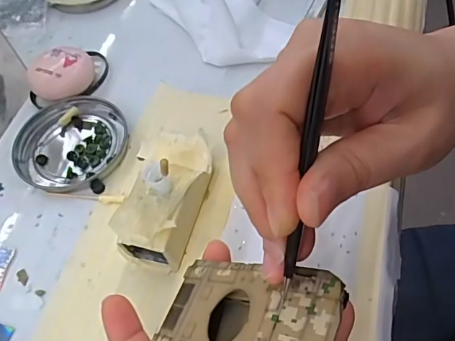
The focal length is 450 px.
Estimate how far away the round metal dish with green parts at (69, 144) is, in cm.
32.3
